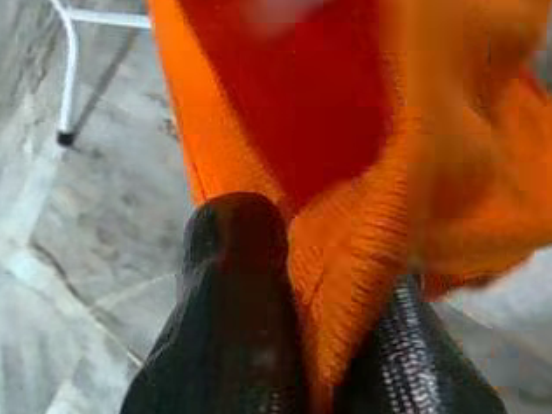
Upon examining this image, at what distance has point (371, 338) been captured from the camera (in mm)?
62

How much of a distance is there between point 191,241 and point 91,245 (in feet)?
3.524

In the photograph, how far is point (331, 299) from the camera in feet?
0.210

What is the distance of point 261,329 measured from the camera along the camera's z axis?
0.061 meters

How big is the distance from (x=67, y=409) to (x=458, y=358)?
3.609 ft

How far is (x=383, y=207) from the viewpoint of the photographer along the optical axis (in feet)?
0.230

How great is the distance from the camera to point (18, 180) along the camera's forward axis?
4.192 feet

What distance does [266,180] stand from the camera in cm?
9.7

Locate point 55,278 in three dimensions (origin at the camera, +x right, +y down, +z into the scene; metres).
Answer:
(-0.364, 0.118, 1.155)

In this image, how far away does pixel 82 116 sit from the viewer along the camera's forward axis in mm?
1211

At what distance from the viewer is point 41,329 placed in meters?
1.148

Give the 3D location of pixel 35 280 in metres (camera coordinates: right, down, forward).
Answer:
(-0.405, 0.124, 1.182)

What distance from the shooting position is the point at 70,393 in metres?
1.072

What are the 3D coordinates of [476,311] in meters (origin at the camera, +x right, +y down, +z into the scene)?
(0.211, 0.111, 0.768)
